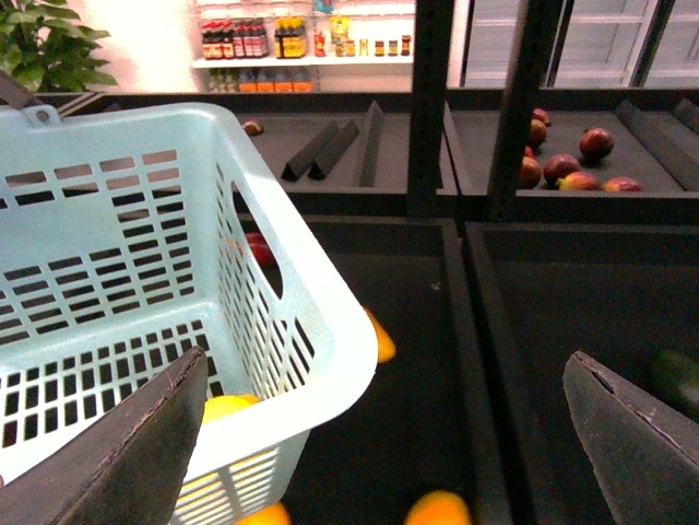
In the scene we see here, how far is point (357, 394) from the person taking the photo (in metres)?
0.17

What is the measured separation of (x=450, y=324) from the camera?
2.016 ft

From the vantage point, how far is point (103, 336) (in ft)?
1.31

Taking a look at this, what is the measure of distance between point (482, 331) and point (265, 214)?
16.78 inches

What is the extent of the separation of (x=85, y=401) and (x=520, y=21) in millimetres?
714

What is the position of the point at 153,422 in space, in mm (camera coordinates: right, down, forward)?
(-34, 27, 76)

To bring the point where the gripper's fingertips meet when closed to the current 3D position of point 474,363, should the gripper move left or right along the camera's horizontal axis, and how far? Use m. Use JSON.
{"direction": "right", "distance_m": 0.143}

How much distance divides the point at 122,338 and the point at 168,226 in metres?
0.11

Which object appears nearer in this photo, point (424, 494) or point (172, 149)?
point (172, 149)

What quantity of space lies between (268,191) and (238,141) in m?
0.07

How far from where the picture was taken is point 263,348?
30.8cm

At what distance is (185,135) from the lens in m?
0.34

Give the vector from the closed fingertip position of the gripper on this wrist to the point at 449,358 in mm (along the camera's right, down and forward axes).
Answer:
(129, 101, 497)

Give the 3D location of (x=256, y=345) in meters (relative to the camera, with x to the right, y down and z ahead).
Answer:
(-0.070, 0.057, 0.324)

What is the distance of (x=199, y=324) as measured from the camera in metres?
0.42

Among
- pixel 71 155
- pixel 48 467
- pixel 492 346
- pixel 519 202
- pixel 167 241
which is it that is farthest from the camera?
pixel 519 202

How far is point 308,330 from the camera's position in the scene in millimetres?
211

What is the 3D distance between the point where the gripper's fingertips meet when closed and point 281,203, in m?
0.17

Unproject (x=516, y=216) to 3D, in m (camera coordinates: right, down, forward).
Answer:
(0.318, -0.099, 0.829)

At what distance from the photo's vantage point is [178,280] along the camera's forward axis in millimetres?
416

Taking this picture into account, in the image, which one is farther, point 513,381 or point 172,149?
point 513,381

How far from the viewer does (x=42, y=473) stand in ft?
0.21

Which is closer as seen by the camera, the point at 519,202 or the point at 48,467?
the point at 48,467

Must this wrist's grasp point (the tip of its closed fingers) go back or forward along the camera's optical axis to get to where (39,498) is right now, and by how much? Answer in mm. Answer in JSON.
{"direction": "back", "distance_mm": 41}

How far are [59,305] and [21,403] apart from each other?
0.273 ft

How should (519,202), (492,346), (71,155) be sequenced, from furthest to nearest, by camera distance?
1. (519,202)
2. (492,346)
3. (71,155)

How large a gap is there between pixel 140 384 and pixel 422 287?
18.65 inches
